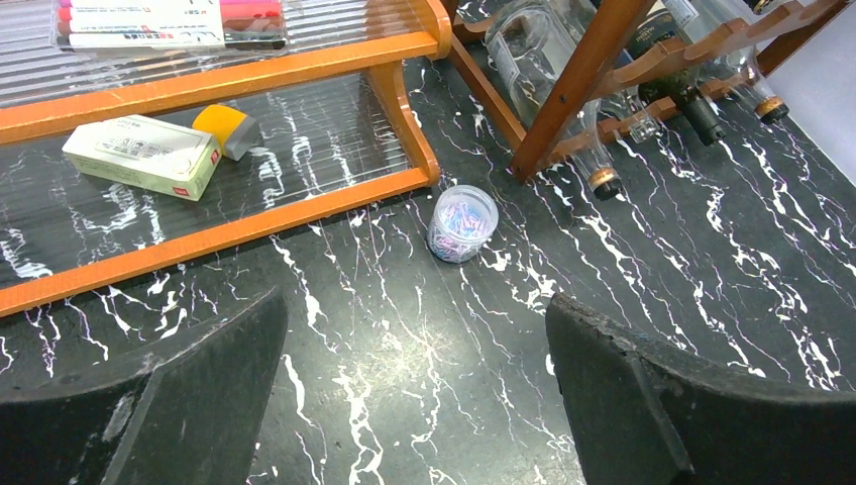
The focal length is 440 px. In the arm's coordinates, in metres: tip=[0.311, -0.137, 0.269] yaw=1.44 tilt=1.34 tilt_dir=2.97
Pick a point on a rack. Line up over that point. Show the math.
Rack: pixel (79, 243)
Where the gripper would land: (364, 398)
Offset right in the image ≈ -0.264 m
Offset up in the image ≈ 0.126 m
Image right, in the arm's axes = (cos(yaw), sin(yaw)) = (cos(1.44), sin(1.44)) = (0.130, 0.991)
Image up, in the arm's axes = (-sin(yaw), cos(yaw)) = (-0.991, 0.130)
Move = offset right · image right + offset up · image up = -0.264 · (0.130, 0.991) + 0.126 · (-0.991, 0.130) = (-0.159, -0.245) m
Goal = tip + move = (0.311, -0.137) + (-0.159, -0.245) = (0.152, -0.382) m
Distance to move = √((-0.159)² + (-0.245)²) = 0.292 m
Lined up before moving (within 0.02 m)? 0.292 ≥ 0.02, so no
